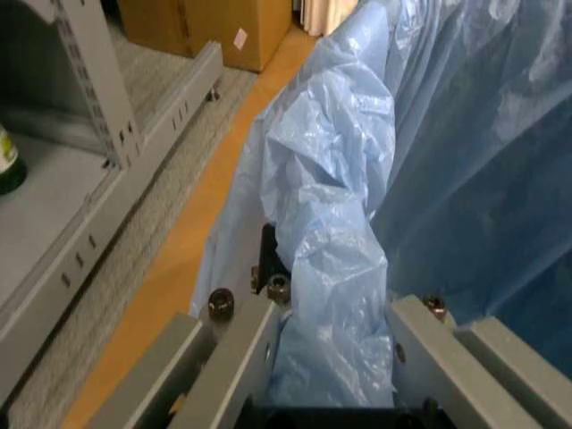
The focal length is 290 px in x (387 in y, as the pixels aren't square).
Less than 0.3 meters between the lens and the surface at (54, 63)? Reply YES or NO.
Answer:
NO
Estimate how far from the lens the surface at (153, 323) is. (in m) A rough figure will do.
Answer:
Close to 0.46 meters.
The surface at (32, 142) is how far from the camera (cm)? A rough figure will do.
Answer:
I'd say 52 centimeters.
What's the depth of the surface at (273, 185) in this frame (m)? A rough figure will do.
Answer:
Depth: 0.12 meters.
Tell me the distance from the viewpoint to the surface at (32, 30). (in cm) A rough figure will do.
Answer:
It's roughly 45 centimeters from the lens.
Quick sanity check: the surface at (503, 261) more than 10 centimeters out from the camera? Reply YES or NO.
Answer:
YES
